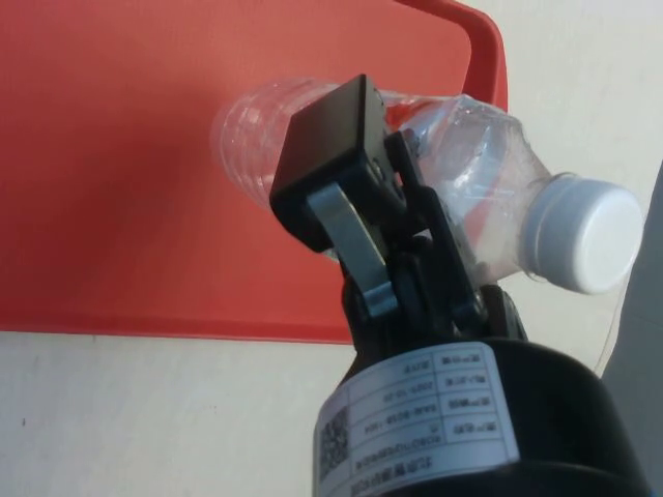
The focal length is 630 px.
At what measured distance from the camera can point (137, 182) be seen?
395 mm

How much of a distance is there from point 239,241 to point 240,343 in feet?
0.254

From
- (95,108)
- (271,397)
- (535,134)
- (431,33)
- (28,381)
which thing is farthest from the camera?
(535,134)

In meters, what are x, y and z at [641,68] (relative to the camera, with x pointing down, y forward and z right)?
(-0.165, 0.550, 0.267)

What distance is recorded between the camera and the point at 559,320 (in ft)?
1.958

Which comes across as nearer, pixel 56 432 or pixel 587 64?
pixel 56 432

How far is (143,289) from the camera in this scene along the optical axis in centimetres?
41.5

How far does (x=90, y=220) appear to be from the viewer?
38.9 centimetres

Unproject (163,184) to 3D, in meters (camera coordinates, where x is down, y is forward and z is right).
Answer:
(-0.048, 0.402, -0.108)

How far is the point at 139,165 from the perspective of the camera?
393 mm

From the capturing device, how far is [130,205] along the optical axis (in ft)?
1.303

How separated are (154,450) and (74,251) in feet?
0.522

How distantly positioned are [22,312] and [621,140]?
0.497 meters

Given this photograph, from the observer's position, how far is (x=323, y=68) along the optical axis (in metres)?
0.426

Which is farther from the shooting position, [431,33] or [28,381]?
[431,33]

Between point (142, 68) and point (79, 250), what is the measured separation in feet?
0.383

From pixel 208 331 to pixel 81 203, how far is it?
118mm

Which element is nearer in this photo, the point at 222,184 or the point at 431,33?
the point at 222,184

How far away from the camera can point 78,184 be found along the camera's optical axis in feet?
1.248

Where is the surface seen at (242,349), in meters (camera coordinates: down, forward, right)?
(0.066, 0.461, -0.066)

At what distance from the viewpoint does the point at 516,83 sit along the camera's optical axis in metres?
0.498

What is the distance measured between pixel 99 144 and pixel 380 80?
194 mm

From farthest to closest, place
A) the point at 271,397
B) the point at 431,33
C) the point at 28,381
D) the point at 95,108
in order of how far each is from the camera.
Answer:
the point at 271,397 > the point at 431,33 > the point at 28,381 > the point at 95,108
